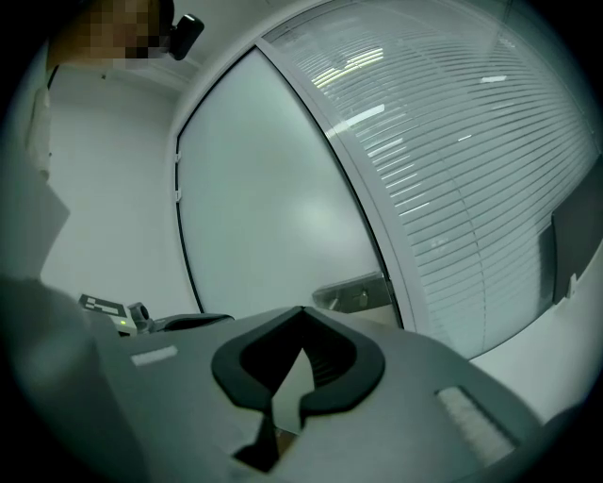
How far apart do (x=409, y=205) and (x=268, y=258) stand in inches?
14.87

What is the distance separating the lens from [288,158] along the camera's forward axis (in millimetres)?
363

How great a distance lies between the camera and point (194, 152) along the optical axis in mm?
625

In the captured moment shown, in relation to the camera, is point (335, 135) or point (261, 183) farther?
point (261, 183)

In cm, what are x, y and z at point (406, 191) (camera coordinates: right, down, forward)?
(21.0, -9.7, 24.4)

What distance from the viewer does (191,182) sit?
0.634 m

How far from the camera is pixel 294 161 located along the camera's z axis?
0.356 meters

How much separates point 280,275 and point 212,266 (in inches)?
14.77

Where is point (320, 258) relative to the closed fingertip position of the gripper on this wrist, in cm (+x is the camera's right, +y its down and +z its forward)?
(5.0, -0.4, 23.6)

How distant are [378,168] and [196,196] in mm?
778

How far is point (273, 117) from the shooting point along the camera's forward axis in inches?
14.84

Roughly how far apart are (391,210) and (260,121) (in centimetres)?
50.1

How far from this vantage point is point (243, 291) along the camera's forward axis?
47.7cm

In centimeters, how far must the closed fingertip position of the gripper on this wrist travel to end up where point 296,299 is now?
29.7

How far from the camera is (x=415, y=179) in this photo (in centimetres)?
23.4

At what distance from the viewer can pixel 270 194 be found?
1.299 feet

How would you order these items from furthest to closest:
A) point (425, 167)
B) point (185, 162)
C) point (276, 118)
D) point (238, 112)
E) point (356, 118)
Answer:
point (185, 162), point (238, 112), point (276, 118), point (356, 118), point (425, 167)

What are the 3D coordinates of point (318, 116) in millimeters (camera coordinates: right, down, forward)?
(40, -307, 292)

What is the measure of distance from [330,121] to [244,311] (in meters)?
0.664

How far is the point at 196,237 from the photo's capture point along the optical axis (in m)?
0.621

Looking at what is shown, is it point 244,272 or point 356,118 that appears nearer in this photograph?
point 356,118

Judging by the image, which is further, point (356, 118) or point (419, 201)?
point (356, 118)

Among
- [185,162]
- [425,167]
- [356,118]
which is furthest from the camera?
[185,162]

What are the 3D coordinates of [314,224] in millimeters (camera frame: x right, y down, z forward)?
(27, -33, 345)

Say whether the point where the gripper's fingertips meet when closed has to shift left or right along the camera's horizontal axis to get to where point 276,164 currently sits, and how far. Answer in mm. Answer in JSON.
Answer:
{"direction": "left", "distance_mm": 70}

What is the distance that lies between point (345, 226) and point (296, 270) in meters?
0.170

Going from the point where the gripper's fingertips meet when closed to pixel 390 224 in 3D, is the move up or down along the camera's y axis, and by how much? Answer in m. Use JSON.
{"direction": "up", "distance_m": 0.079}
